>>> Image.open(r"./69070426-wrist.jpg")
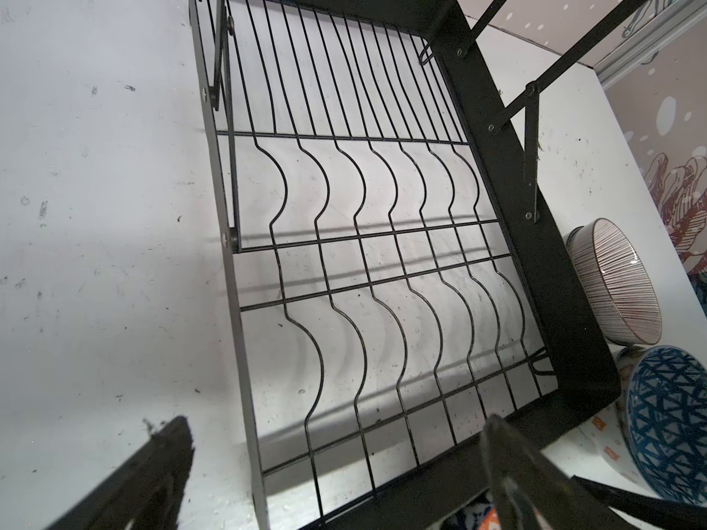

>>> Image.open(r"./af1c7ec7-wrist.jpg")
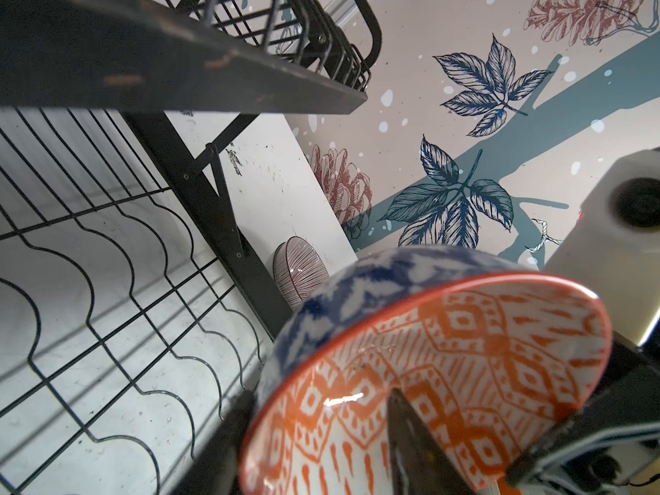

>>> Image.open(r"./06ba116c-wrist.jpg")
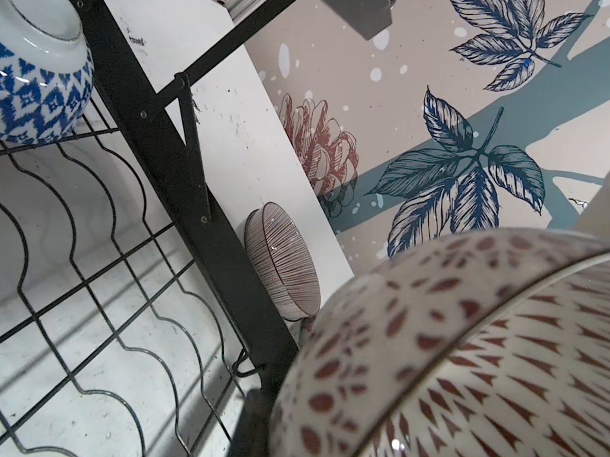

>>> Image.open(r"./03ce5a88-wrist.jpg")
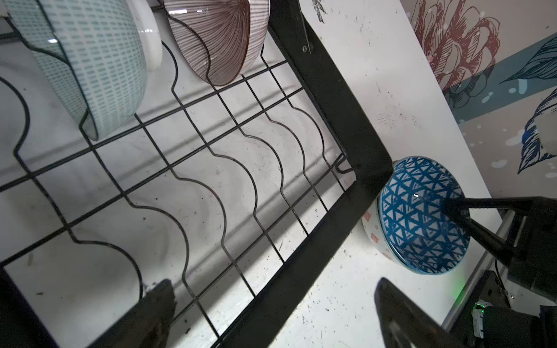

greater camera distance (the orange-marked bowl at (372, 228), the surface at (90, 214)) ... the orange-marked bowl at (372, 228)
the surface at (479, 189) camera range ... 447 mm
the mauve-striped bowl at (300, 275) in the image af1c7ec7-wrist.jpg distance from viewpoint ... 418 mm
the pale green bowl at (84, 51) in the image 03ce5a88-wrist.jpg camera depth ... 90 mm
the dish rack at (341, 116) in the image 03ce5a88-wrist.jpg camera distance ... 231 mm
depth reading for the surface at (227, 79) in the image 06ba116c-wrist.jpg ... 590 mm
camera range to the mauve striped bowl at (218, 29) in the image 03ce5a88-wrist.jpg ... 202 mm
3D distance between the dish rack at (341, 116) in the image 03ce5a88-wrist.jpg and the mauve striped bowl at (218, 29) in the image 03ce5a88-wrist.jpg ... 151 mm
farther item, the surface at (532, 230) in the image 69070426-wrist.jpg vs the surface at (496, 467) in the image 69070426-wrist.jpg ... the surface at (532, 230) in the image 69070426-wrist.jpg
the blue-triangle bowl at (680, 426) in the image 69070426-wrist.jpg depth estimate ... 305 mm
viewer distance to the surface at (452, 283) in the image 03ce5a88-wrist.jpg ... 336 mm
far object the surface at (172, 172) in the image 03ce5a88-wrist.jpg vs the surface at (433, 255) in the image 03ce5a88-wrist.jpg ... the surface at (433, 255) in the image 03ce5a88-wrist.jpg
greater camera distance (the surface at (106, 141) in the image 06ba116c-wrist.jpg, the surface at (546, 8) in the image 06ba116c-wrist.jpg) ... the surface at (546, 8) in the image 06ba116c-wrist.jpg
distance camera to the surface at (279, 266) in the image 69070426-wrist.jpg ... 224 mm
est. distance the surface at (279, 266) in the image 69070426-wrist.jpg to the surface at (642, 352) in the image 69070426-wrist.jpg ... 318 mm
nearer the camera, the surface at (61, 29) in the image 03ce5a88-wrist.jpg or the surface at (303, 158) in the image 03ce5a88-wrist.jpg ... the surface at (61, 29) in the image 03ce5a88-wrist.jpg
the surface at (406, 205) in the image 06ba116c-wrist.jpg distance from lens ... 760 mm
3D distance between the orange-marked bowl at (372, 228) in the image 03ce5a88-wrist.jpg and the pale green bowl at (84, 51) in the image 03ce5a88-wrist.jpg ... 261 mm
